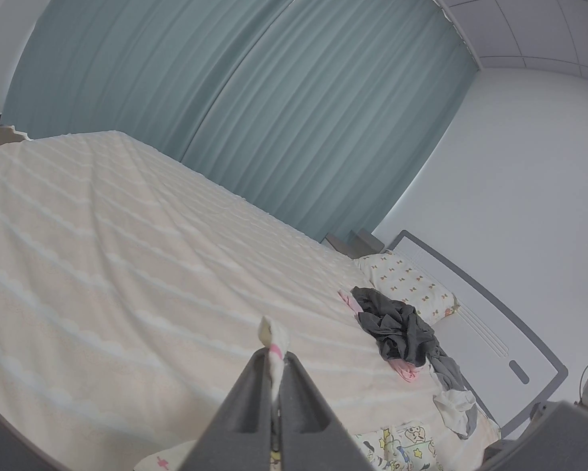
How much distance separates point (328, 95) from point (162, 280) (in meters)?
1.501

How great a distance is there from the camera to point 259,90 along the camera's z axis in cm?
114.8

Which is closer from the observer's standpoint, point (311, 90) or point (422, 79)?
point (311, 90)

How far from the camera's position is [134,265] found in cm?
27.6

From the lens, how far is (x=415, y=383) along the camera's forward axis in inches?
20.48

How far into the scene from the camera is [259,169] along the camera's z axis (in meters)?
1.385

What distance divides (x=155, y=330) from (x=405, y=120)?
201.4 centimetres

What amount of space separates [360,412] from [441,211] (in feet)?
5.260

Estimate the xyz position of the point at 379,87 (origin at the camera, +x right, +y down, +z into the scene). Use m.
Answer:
(0.663, -1.109, 1.328)

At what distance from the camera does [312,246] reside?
1156 millimetres

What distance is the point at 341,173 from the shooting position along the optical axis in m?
1.572

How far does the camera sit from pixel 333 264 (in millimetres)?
1096

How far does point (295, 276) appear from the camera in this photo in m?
0.671

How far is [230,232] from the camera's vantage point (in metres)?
0.644

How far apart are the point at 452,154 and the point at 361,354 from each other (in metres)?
1.890

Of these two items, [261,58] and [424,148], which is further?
[424,148]

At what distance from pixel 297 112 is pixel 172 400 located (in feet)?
4.942

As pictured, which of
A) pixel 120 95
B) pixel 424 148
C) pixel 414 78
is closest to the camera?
pixel 120 95

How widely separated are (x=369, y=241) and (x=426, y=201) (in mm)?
595

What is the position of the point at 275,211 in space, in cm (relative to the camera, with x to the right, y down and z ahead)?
(-13.7, -17.9, 155.8)

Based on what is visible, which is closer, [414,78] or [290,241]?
[290,241]

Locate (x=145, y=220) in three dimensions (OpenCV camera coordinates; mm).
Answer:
(-325, -36, 390)

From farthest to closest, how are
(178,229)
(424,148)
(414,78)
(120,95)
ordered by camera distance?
(424,148), (414,78), (120,95), (178,229)
